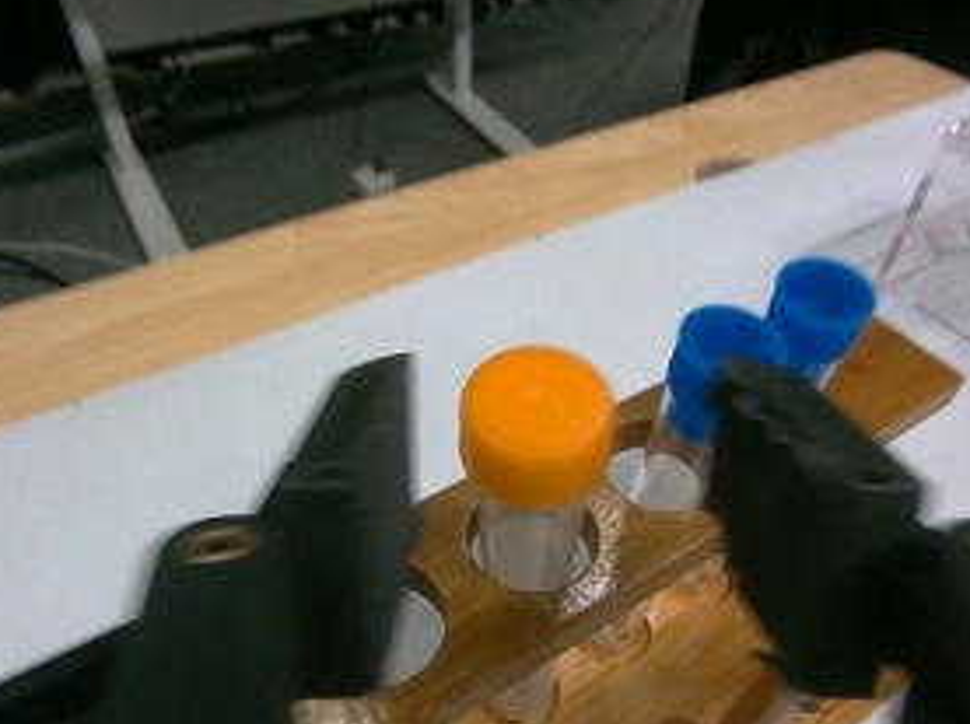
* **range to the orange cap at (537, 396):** 101 mm
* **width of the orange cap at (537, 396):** 19 mm
